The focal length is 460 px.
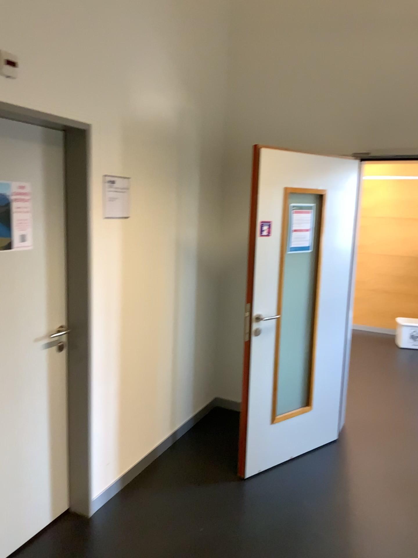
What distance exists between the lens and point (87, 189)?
227cm

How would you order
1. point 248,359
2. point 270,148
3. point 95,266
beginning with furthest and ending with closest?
point 270,148 → point 248,359 → point 95,266

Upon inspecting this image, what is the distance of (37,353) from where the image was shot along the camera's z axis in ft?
7.30

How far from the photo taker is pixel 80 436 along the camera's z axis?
2438 millimetres

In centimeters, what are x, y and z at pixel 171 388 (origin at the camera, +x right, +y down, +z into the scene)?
(-25, 80, 323)

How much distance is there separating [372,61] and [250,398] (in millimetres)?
2337

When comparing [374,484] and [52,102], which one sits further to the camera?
[374,484]

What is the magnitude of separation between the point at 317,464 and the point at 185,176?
6.87ft

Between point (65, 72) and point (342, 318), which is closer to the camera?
point (65, 72)

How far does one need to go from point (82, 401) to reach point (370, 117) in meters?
2.55

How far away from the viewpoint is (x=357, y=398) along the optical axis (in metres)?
4.14

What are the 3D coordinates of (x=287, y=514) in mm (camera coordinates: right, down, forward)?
(432, 1317, 2537)

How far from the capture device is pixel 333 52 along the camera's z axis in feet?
10.4

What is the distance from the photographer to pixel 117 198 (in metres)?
2.46

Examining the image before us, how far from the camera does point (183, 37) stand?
2912 millimetres

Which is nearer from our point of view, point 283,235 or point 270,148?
point 283,235

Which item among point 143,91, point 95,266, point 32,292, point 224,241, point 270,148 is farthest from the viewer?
point 224,241

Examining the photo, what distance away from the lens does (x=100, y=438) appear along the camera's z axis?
252 cm

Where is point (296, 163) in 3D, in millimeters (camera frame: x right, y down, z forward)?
(526, -654, 2783)

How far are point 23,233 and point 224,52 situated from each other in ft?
7.38

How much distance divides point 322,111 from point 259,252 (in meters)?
1.28

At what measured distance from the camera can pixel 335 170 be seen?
9.85 feet

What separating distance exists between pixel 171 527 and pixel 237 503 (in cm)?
41
